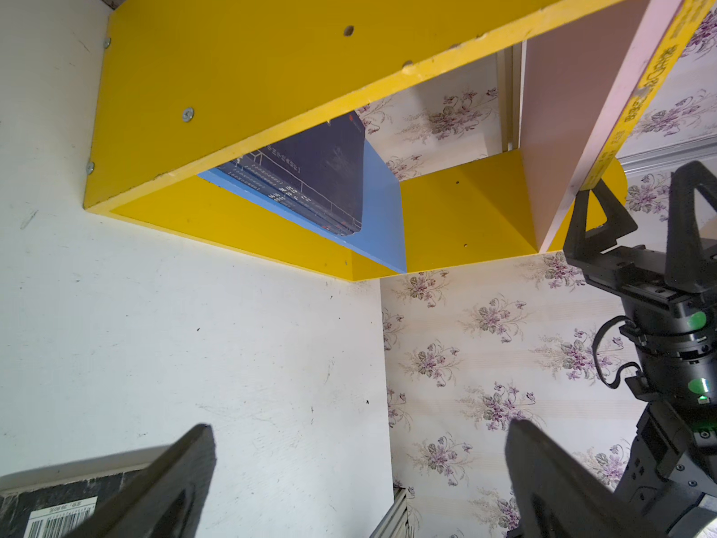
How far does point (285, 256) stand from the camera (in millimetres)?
499

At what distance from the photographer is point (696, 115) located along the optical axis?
597 mm

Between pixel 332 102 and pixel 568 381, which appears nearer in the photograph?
pixel 332 102

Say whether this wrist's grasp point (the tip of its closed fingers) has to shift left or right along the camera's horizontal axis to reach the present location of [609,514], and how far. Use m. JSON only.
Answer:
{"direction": "right", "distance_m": 0.048}

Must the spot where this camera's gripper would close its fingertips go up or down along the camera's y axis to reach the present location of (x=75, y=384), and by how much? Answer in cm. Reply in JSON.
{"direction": "down", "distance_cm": 3.9}

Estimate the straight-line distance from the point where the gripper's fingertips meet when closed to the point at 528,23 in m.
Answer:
0.167

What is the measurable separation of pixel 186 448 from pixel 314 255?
503 mm

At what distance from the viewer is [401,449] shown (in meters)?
0.879

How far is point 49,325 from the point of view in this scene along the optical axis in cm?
24.3

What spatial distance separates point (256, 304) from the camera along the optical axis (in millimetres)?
440

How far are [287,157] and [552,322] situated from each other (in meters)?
0.791

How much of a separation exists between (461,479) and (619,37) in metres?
0.922

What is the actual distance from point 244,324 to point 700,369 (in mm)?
477

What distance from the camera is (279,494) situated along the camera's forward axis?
43.2cm

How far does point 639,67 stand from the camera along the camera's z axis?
5.91 inches

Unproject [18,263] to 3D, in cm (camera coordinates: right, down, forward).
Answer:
(-25.7, -0.4, 23.2)

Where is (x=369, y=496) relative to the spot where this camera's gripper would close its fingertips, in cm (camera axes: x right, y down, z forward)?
(2.2, 41.5, 56.8)

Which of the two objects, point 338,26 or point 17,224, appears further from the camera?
point 17,224

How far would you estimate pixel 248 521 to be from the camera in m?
0.382

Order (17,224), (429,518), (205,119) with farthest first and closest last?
(429,518) > (17,224) > (205,119)

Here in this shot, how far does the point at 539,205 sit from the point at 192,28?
482 mm

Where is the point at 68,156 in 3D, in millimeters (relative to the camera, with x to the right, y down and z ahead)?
(-254, -92, 268)

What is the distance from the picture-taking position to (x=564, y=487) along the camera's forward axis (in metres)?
0.069

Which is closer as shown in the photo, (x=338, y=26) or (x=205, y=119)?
(x=338, y=26)

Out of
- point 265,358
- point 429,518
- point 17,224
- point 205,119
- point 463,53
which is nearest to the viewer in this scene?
point 463,53

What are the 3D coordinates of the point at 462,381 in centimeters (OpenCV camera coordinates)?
(29.1, 29.2, 83.8)

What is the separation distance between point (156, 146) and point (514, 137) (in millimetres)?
575
